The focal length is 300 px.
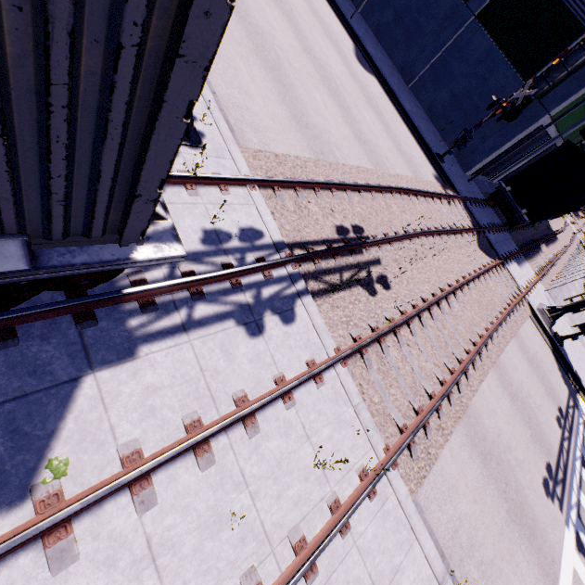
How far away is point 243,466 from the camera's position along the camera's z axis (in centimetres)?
412

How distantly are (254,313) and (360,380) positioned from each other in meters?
2.73

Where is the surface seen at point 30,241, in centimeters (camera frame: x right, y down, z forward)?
(-207, -40, 234)

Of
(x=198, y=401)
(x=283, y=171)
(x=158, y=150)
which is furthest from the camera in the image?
(x=283, y=171)

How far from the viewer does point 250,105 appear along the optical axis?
887 centimetres

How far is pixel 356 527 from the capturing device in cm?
471

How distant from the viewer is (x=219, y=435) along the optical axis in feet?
13.5

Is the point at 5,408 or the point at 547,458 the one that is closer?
the point at 5,408

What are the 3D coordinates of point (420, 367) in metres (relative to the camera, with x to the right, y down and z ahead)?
(3.36, 1.97, 7.78)

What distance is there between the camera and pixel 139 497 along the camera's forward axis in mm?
3316

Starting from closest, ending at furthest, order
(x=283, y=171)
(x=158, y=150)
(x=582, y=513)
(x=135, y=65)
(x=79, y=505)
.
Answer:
(x=135, y=65)
(x=158, y=150)
(x=79, y=505)
(x=283, y=171)
(x=582, y=513)

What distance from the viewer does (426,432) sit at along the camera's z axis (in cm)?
672

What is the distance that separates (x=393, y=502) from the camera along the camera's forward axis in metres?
5.33

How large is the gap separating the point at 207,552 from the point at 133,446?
1.52m

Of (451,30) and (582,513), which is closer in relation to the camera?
(582,513)

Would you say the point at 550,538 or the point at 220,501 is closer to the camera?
the point at 220,501

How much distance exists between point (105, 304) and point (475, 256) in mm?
15705

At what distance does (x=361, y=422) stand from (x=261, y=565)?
9.05ft

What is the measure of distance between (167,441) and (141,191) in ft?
9.97

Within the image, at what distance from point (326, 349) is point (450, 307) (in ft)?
21.6

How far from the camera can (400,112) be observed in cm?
1861

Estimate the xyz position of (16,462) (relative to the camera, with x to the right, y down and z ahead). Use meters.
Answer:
(-2.74, 1.68, 2.92)

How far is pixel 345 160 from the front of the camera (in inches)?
434
